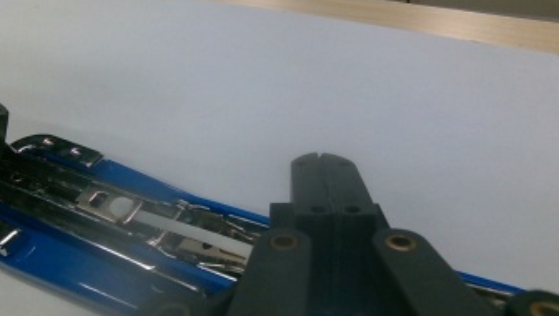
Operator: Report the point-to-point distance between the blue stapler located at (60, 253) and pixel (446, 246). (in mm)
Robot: 147 mm
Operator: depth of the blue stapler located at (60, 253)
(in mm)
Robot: 133 mm
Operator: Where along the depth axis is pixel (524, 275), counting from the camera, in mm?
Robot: 132 mm
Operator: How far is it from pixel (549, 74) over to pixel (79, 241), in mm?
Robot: 273 mm
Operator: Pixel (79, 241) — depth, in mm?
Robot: 131 mm
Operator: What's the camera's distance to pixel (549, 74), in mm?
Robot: 223 mm
